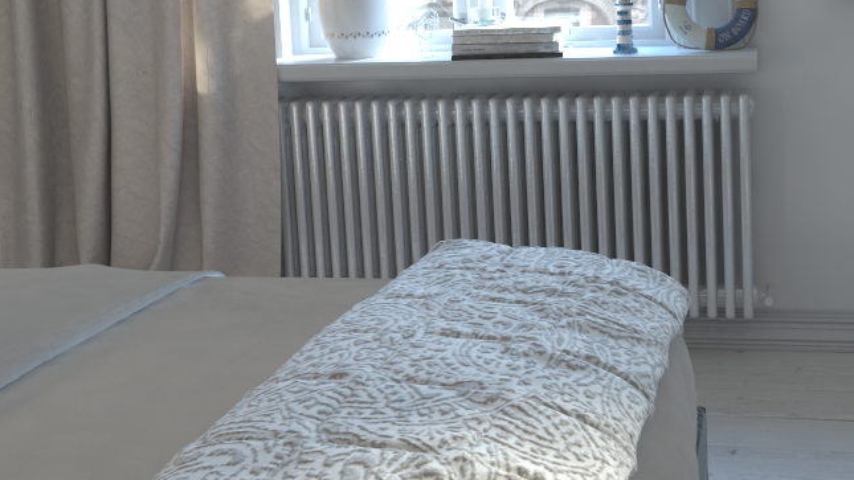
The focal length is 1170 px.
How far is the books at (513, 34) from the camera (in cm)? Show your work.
Edges: (452, 34), (561, 32)
True span ≈ 27.2 cm
Span in pixels = √((561 - 452)² + (34 - 32)²) = 109 px
Depth = focal length · true span / span in pixels = 1170 · 27.2 / 109 = 292.0 cm
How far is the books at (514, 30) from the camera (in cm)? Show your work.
Edges: (453, 32), (559, 32)
True span ≈ 26.6 cm
Span in pixels = 559 - 453 = 106 px
Depth = focal length · true span / span in pixels = 1170 · 26.6 / 106 = 293.6 cm
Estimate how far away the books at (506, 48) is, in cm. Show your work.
Edges: (452, 49), (560, 49)
True span ≈ 27.2 cm
Span in pixels = 560 - 452 = 108 px
Depth = focal length · true span / span in pixels = 1170 · 27.2 / 108 = 294.7 cm
